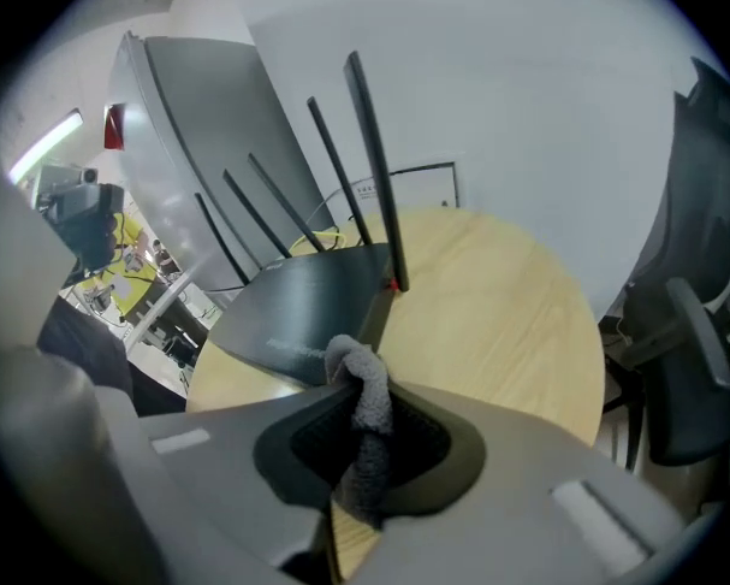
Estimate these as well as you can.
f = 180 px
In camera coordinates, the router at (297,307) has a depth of 18 centimeters.
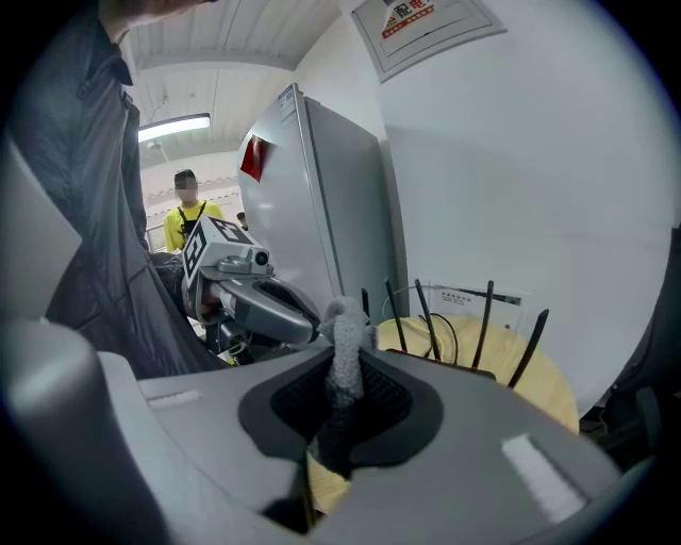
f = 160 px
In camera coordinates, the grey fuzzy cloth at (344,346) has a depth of 9 centimeters.
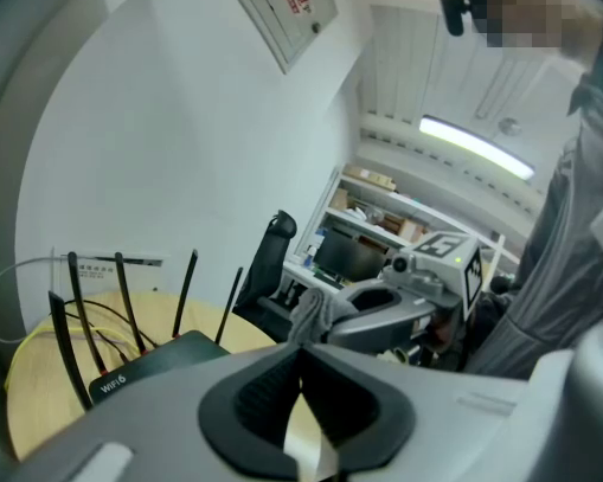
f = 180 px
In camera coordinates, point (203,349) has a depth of 28 centimeters.
